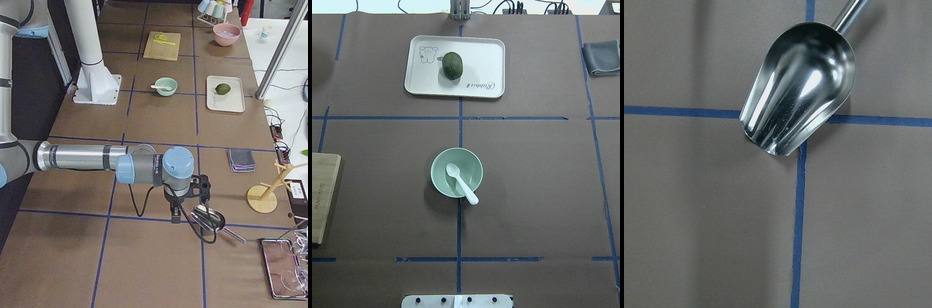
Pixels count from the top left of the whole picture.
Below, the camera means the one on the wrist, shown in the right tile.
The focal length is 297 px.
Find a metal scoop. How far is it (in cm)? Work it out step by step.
Location: (802, 90)
Opposite edges: (767, 52), (850, 92)
Apparent span = sqrt((850 - 767)**2 + (92 - 52)**2) = 92 px
Real span ~ 9.9 cm
Depth = focal length * real span / apparent span = 297 * 9.9 / 92 = 32.0 cm
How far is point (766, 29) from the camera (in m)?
0.355
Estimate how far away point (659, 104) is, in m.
0.357
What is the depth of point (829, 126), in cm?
34.9
